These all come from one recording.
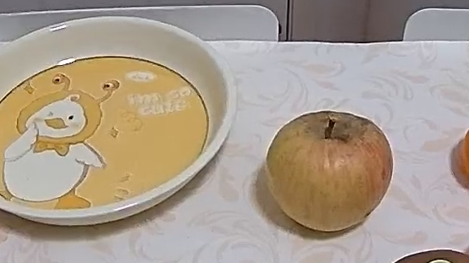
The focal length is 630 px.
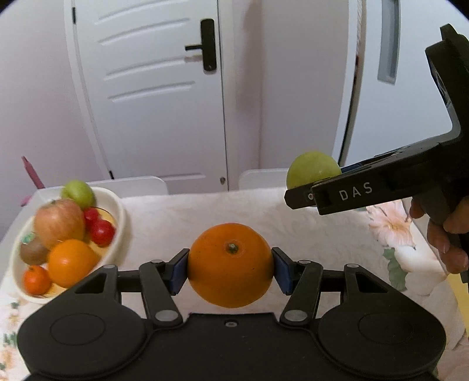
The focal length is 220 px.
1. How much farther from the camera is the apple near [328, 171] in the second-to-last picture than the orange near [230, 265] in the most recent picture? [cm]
22.3 centimeters
